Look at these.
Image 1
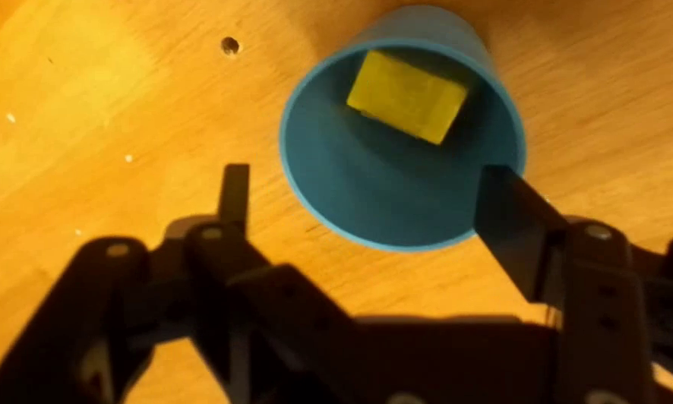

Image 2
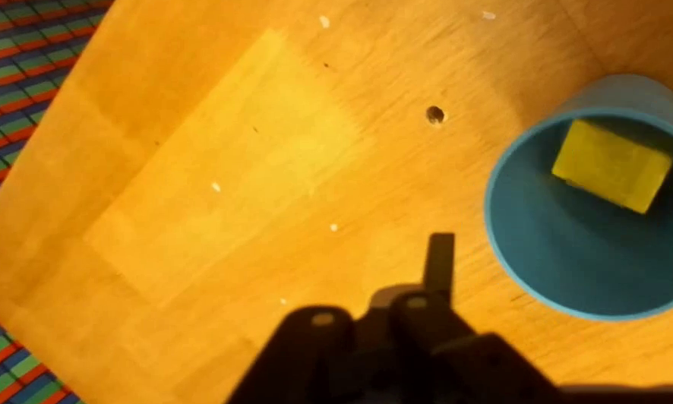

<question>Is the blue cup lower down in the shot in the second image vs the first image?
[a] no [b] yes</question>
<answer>b</answer>
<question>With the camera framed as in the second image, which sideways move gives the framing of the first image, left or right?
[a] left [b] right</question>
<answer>b</answer>
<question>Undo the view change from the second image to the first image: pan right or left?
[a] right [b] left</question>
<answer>b</answer>
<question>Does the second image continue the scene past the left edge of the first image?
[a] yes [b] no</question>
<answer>a</answer>
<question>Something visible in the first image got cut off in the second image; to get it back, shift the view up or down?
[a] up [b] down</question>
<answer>b</answer>
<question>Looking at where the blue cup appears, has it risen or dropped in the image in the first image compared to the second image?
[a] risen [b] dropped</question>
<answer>a</answer>
